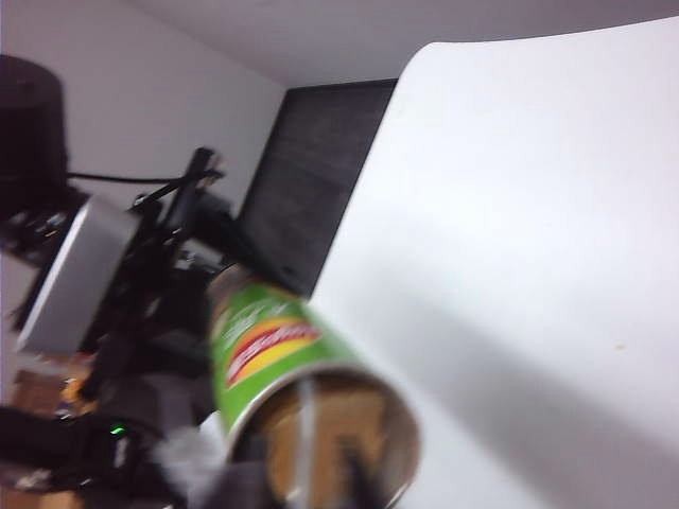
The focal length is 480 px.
Along the viewing axis, pixel <197, 103> lies beyond pixel <415, 492> by 2728 millimeters.
Along the viewing axis, pixel <445, 182> lies beyond pixel <119, 306> by 193 millimeters.
Along the viewing axis, the dark panel at pixel <307, 190> lies beyond pixel <107, 369> by 2505 millimeters.
Along the viewing axis, pixel <279, 28> lies beyond pixel <46, 242> by 1795 millimeters.
Pixel <46, 242> and the dark panel at pixel <307, 190> sit about 2539 millimeters from each other.
